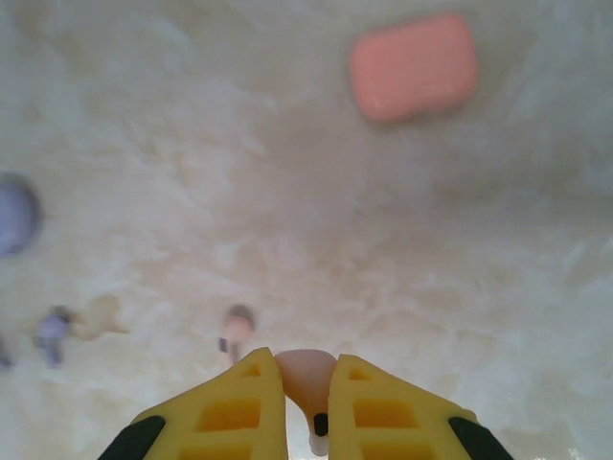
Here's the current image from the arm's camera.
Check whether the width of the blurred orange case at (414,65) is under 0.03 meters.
no
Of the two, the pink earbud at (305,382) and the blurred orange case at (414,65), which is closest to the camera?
Looks like the pink earbud.
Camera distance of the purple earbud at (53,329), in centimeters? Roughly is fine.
It's about 23 centimeters away.
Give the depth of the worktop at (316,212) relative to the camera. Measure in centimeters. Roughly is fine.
21 centimeters, roughly.
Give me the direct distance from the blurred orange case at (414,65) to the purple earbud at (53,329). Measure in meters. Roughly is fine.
~0.25 meters
